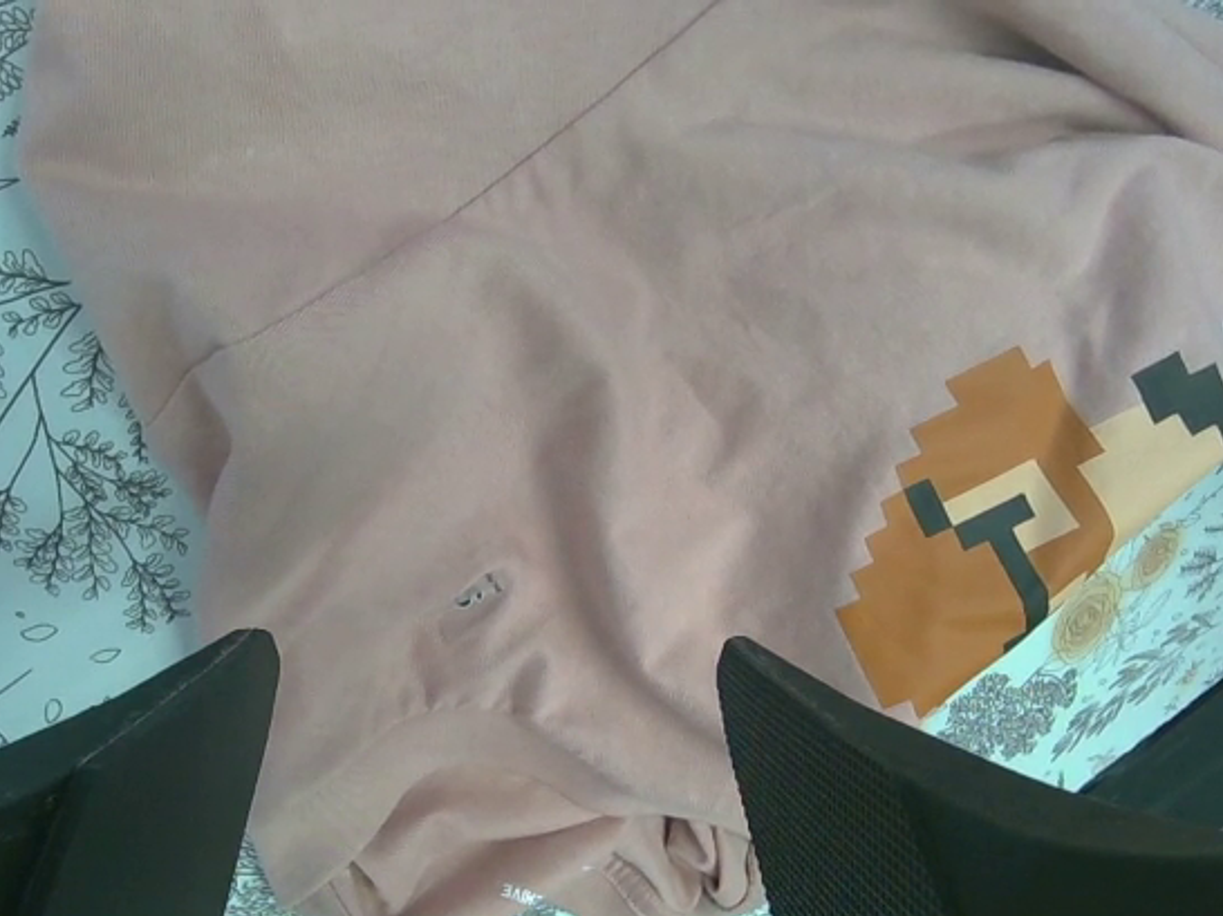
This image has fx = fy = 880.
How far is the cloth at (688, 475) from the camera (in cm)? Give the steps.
Actual size ≈ 24.6 cm
Edge pixels: (182, 475), (1201, 475)
Size in pixels = 1201 − 182 = 1019 px
Distance from the camera = focal length × actual size ÷ size in pixels = 880 × 24.6 ÷ 1019 = 21.2 cm
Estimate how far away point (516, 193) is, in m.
0.200
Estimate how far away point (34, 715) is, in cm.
20.2
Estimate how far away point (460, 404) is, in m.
0.214
